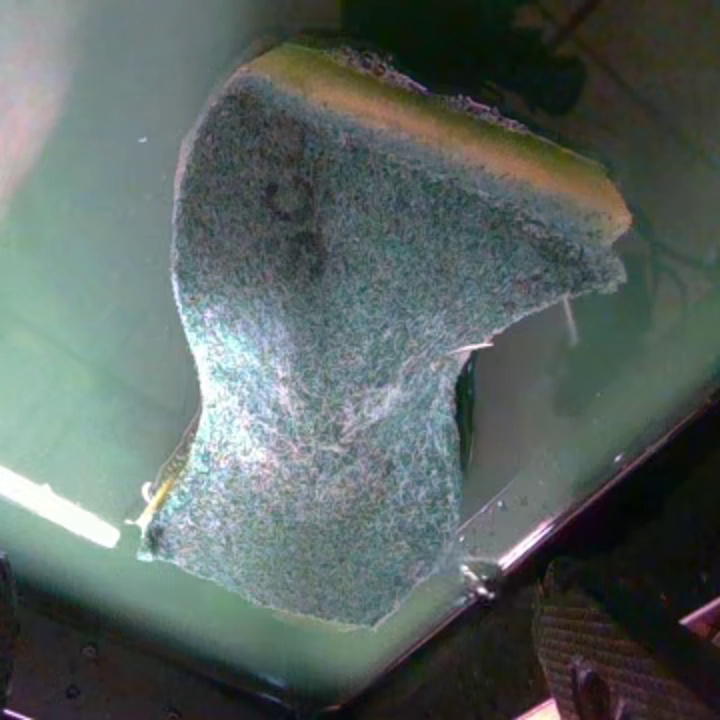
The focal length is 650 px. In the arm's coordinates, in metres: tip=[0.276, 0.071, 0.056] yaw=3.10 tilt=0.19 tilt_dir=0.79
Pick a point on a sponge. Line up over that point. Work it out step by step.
Sponge: pixel (345, 381)
Where the gripper would land: (293, 453)
Error right in the image ≈ 0.008 m
Error up in the image ≈ 0.018 m
Image right, in the arm's axes = (cos(yaw), sin(yaw)) = (cos(3.10), sin(3.10)) = (-0.999, 0.042)
Image up, in the arm's axes = (-sin(yaw), cos(yaw)) = (-0.042, -0.999)
Move = error right * image right + error up * image up = 0.008 * (-0.999, 0.042) + 0.018 * (-0.042, -0.999) = (-0.009, -0.018) m
New position = tip + move = (0.276, 0.071) + (-0.009, -0.018) = (0.267, 0.053) m
Length of the move = sqrt((-0.009)^2 + (-0.018)^2) = 0.02012 m
Lined up already (within 0.02 m)? 0.02012 >= 0.02, so no
